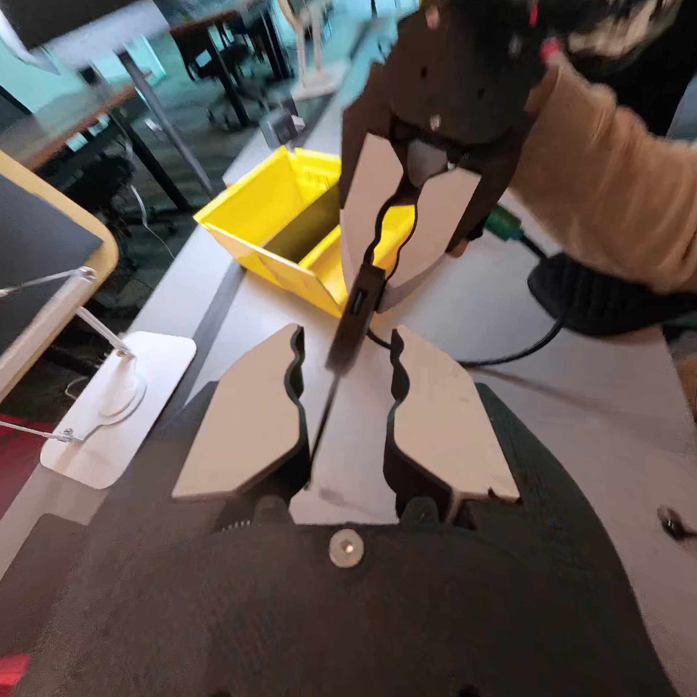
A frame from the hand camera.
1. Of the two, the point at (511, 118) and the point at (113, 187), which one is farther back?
The point at (113, 187)
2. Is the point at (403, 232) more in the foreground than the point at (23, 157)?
Yes
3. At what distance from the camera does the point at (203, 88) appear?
3.927m
